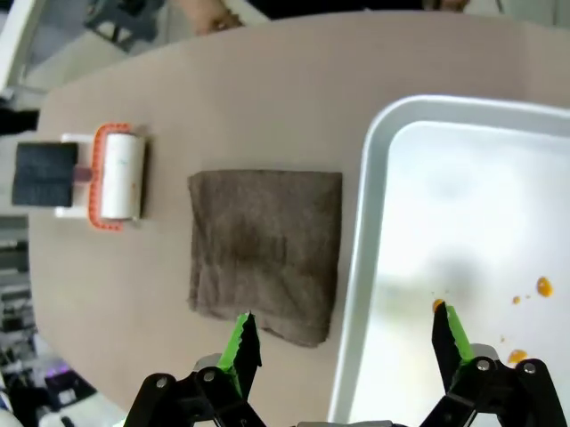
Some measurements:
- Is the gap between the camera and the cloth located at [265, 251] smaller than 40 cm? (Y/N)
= Y
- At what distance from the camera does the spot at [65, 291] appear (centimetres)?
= 52.2
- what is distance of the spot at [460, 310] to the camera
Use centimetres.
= 23.4
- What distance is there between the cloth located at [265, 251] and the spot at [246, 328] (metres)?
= 0.180
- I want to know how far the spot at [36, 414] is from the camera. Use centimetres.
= 154.5
